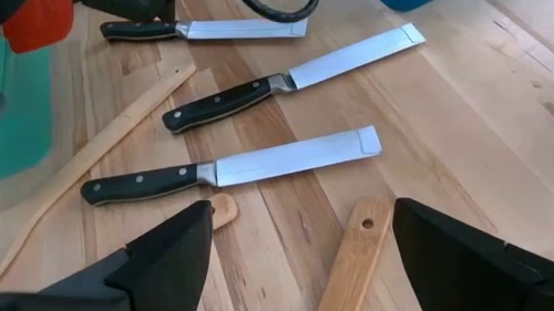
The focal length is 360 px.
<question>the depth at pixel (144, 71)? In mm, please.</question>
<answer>373 mm</answer>
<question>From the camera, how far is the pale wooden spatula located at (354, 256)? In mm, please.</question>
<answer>230 mm</answer>
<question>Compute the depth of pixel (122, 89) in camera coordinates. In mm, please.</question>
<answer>364 mm</answer>
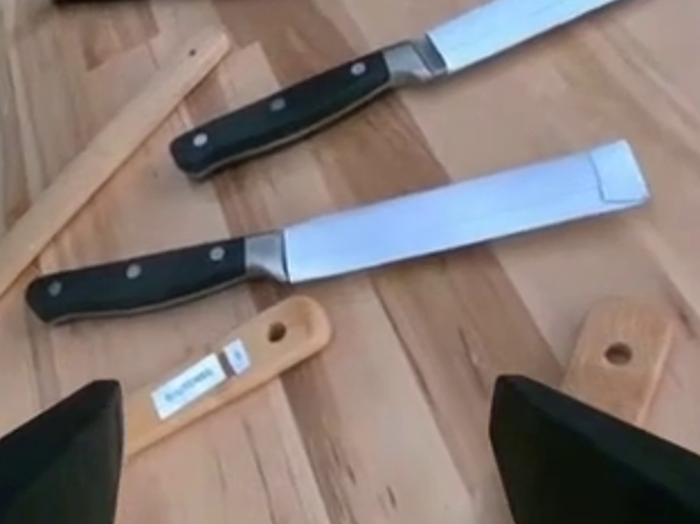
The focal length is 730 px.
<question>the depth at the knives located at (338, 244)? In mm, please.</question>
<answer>275 mm</answer>
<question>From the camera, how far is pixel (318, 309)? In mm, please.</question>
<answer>266 mm</answer>
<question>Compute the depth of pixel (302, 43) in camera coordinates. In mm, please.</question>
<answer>344 mm</answer>
